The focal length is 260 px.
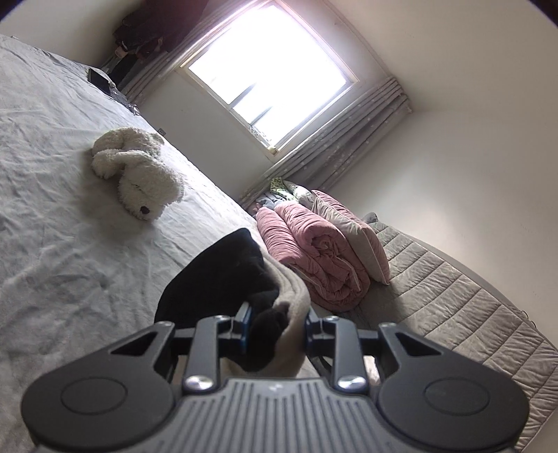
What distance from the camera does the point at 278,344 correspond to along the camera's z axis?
0.403ft

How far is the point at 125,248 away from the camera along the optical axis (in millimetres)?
359

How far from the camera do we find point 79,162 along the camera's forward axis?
0.384 meters

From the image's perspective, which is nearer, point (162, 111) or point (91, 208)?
point (91, 208)

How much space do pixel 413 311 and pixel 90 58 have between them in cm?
300.1

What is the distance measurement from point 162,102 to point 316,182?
5.806 feet

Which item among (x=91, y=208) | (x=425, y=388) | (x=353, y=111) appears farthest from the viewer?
(x=353, y=111)

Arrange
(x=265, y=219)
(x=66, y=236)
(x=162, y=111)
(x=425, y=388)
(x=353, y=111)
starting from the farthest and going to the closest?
(x=353, y=111), (x=162, y=111), (x=265, y=219), (x=66, y=236), (x=425, y=388)

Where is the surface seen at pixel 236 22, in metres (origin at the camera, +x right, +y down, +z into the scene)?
(-0.389, -2.290, 1.930)

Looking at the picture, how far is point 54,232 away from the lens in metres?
0.239

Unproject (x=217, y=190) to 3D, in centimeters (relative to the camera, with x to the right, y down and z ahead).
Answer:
(-32.8, -31.6, 144.6)

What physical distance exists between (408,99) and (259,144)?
1861 mm

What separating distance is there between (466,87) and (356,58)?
131.2 centimetres

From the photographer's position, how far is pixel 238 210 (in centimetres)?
144.5

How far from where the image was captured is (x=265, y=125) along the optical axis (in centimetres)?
256.3

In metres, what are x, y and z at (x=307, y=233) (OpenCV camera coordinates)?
(0.139, -0.052, 1.116)

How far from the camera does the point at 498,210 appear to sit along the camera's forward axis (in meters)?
1.072

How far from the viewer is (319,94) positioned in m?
2.520

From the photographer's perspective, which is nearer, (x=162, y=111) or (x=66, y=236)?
(x=66, y=236)

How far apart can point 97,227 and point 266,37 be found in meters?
2.836

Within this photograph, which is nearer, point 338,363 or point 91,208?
point 338,363

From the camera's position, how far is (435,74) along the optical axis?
5.588 feet

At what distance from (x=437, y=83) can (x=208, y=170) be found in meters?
2.446
